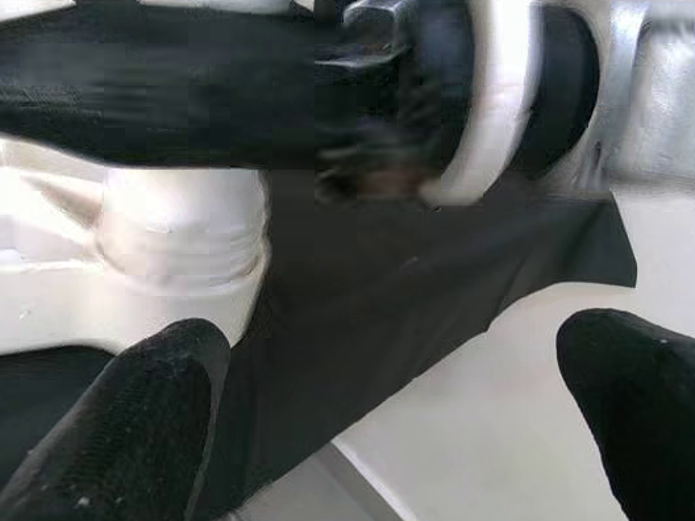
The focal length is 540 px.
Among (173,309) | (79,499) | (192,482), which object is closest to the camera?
(79,499)

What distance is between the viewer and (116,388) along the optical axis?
0.069m

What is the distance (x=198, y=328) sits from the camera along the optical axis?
91 millimetres

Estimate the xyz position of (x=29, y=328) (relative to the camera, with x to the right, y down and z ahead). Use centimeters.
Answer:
(-11.1, 2.4, 18.9)

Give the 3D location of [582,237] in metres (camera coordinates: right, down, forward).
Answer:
(0.235, -0.023, 0.534)

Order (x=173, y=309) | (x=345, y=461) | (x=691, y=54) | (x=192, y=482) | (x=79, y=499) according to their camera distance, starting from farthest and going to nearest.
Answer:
(x=345, y=461), (x=173, y=309), (x=691, y=54), (x=192, y=482), (x=79, y=499)

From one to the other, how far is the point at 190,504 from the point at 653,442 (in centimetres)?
6.6

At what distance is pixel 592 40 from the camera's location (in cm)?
12.3

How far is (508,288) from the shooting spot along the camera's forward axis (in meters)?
0.461

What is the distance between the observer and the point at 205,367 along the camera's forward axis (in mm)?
86

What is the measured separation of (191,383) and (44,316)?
0.455ft

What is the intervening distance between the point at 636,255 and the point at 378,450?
50.9 cm

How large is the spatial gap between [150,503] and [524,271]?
0.447 m

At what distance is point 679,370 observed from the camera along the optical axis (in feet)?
0.234

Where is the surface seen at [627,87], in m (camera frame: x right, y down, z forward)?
(0.068, -0.042, 0.130)

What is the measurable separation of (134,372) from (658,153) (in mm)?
137

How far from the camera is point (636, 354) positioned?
0.080 m

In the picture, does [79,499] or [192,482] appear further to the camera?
[192,482]

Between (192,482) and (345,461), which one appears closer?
(192,482)

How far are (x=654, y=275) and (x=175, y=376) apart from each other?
565mm

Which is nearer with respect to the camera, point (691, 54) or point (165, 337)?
point (165, 337)

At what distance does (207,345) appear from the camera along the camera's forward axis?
89 millimetres

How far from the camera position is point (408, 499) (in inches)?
33.23
